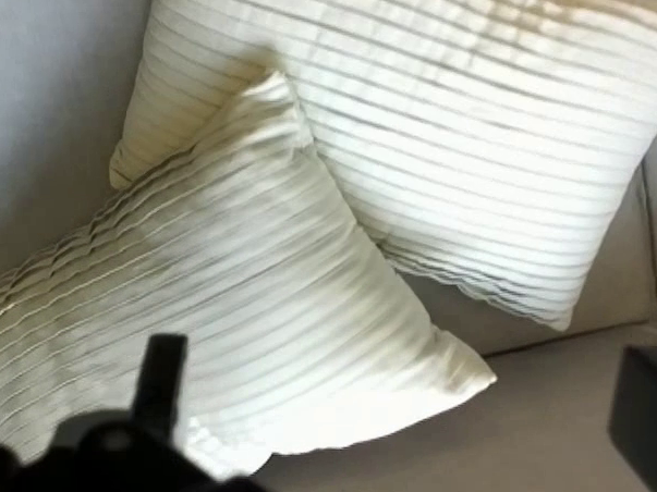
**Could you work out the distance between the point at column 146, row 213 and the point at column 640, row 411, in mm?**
452

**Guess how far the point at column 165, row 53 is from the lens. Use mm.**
588

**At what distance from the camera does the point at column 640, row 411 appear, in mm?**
157

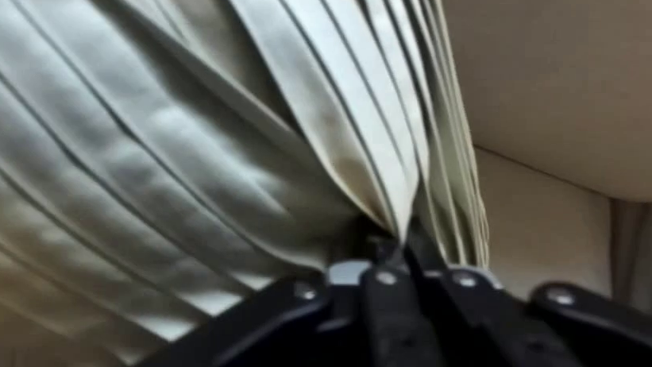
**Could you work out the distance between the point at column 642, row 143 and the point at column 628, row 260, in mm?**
218

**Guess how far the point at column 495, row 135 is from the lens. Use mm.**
599

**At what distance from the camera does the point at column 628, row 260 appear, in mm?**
753

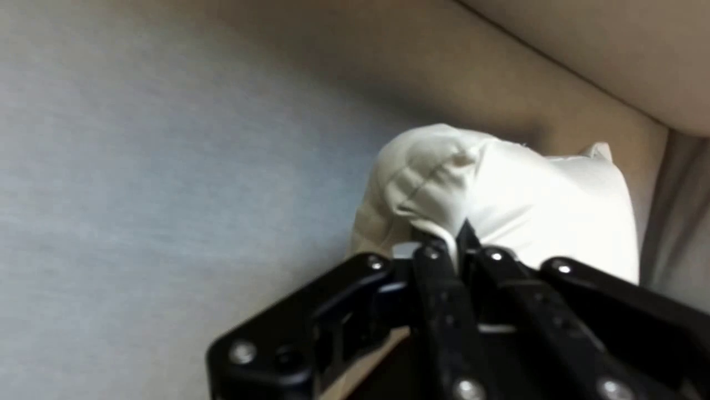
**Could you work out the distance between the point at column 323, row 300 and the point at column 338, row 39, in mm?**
298

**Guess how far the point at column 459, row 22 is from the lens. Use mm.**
394

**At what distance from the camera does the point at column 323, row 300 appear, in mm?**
103

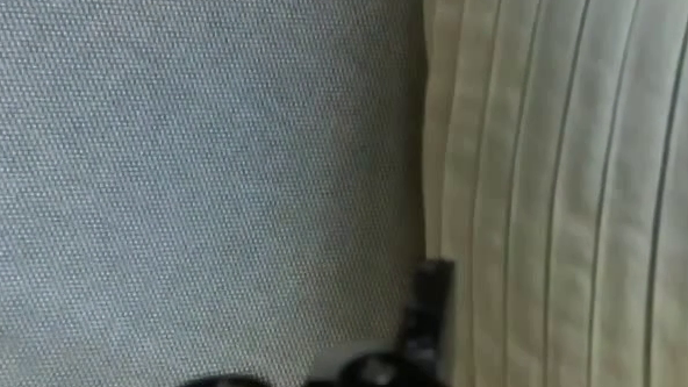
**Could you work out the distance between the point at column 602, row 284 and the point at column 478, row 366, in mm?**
48

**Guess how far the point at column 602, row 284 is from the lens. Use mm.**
191

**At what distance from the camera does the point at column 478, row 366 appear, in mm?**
224

